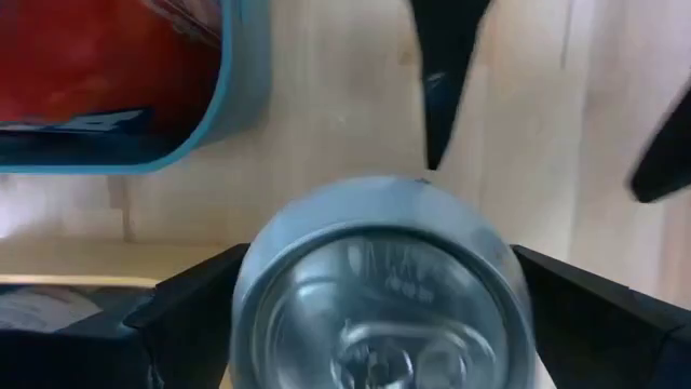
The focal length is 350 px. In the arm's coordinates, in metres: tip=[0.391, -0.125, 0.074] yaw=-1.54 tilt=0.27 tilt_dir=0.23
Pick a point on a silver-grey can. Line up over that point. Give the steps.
Silver-grey can: at (380, 296)
Going straight down, the gripper lands at: (380, 258)
Error right in the image ≈ -0.002 m
Error up in the image ≈ 0.001 m
Image right, in the arm's axes = (cos(yaw), sin(yaw)) = (cos(-1.54), sin(-1.54)) = (0.031, -1.000)
Image up, in the arm's axes = (-sin(yaw), cos(yaw)) = (1.000, 0.031)
Move = error right × image right + error up × image up = -0.002 × (0.031, -1.000) + 0.001 × (1.000, 0.031) = (0.001, 0.002) m
Goal = tip + move = (0.391, -0.125) + (0.001, 0.002) = (0.392, -0.123) m
Length of the move = √(0.001² + 0.002²) = 0.002 m
Lined up before the move (within 0.02 m)? 0.002 < 0.02, so yes
